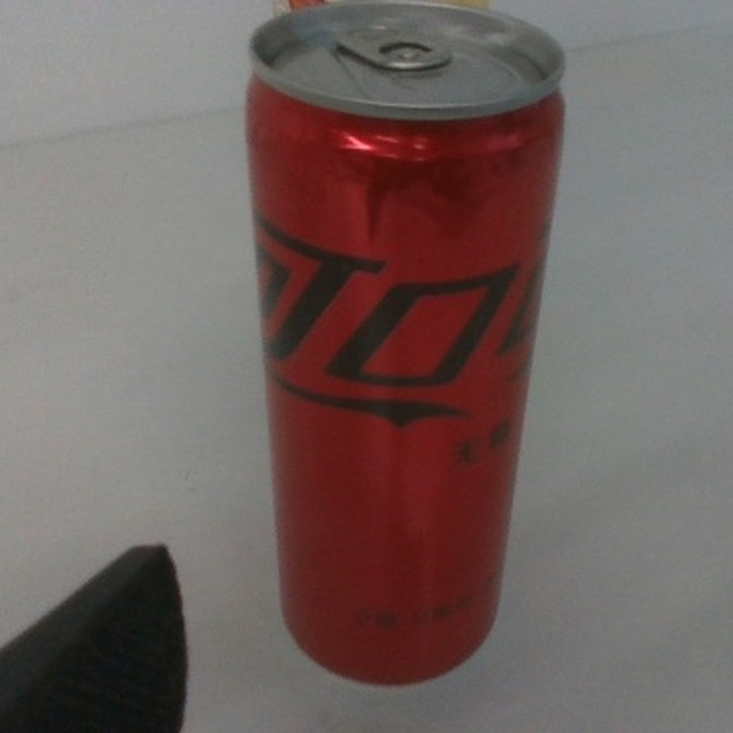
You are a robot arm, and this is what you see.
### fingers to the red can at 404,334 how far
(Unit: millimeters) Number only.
53

